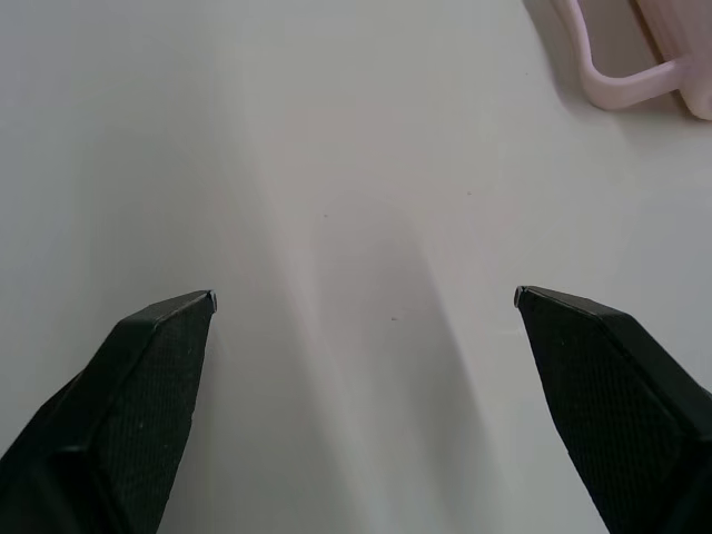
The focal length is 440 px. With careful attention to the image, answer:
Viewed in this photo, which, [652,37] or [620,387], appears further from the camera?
[652,37]

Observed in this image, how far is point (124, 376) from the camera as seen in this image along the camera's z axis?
0.203 feet

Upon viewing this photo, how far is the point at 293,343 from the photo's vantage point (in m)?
0.13

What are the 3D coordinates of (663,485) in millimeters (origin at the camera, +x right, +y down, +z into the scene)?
(42, 29, 58)

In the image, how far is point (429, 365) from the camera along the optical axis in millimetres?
134

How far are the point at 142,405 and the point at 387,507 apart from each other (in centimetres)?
8.2

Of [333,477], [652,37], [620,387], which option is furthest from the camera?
[652,37]

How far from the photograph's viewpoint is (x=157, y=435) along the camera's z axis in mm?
70

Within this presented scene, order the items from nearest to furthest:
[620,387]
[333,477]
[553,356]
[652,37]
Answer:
1. [620,387]
2. [553,356]
3. [333,477]
4. [652,37]

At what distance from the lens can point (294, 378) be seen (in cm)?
13.0

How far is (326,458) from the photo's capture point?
0.404 feet

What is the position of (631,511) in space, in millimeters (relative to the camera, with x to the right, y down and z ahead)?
(41, 36, 63)

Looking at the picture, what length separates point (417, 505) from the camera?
120 millimetres

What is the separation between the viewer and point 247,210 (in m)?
0.15

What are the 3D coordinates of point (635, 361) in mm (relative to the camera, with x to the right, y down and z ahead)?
(42, 14, 64)

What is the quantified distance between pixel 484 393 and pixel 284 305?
2.61 inches

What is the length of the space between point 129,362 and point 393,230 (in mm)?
101

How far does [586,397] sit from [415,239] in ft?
0.27

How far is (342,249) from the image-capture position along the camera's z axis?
14.6 cm

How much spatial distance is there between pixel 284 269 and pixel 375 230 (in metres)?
0.03

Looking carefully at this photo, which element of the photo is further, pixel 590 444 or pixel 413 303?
pixel 413 303

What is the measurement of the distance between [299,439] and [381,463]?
2.4 cm
